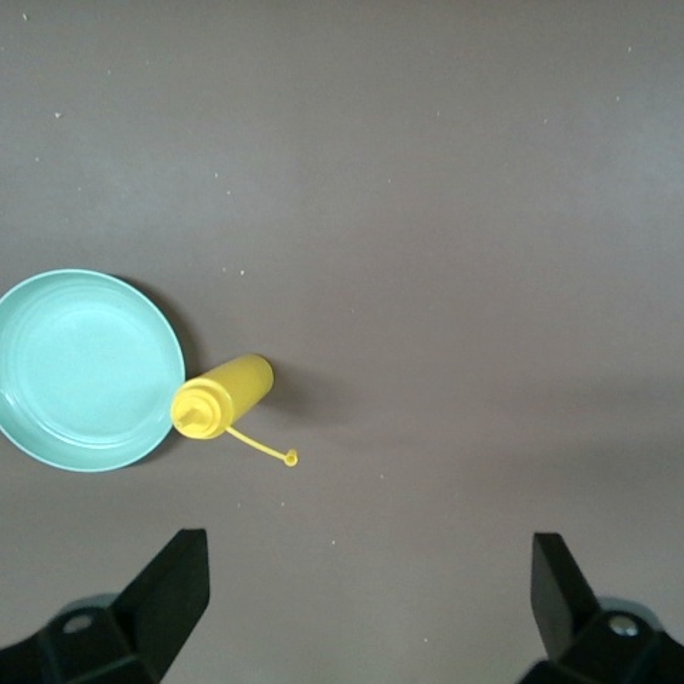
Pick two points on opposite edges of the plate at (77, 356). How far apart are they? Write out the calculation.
Physical size ≈ 19.7 cm
Edges: (53, 464), (103, 274)
Apparent size = √((103 - 53)² + (464 - 274)²) = 196 px
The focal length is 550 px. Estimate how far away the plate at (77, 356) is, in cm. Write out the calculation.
Distance from the camera = focal length × physical size / apparent size = 550 × 19.7 / 196 = 55.3 cm
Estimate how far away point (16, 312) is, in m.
0.527
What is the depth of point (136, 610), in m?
0.112
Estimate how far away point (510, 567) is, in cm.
59.1
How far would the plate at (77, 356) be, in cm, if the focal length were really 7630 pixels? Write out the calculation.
Distance from the camera = focal length × physical size / apparent size = 7630 × 19.7 / 196 = 766.9 cm
